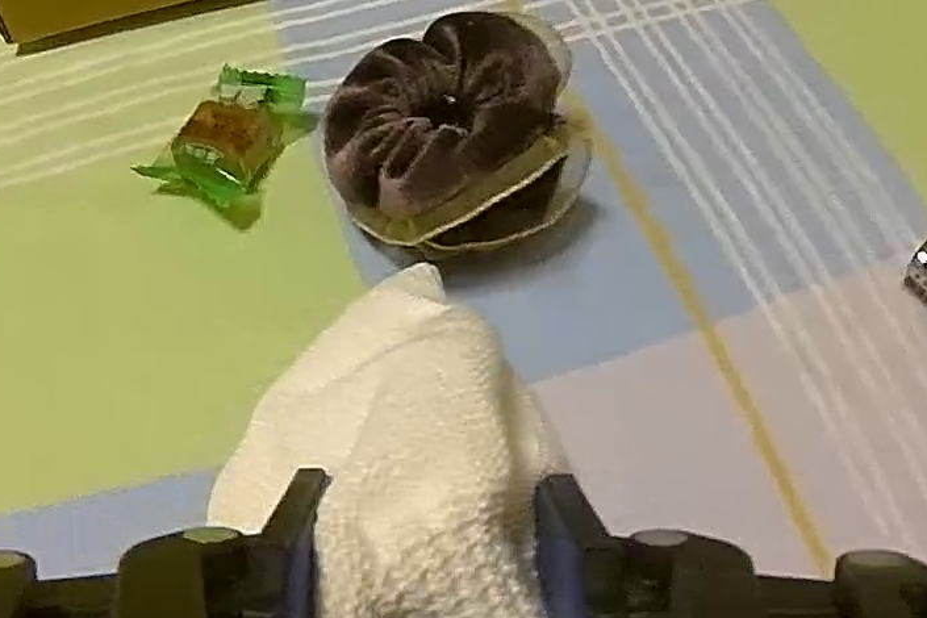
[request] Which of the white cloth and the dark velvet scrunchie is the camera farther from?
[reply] the dark velvet scrunchie
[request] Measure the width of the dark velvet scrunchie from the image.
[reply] about 5.9 centimetres
